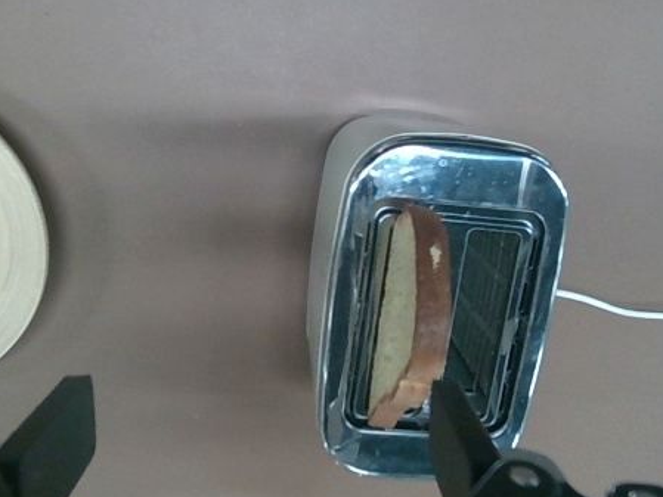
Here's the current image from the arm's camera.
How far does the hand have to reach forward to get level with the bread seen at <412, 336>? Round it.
13 cm along the approach axis.

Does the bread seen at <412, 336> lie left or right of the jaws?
Right, no doubt.

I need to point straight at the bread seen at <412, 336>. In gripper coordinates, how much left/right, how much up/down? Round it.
Go 7 cm to the right and 3 cm down.

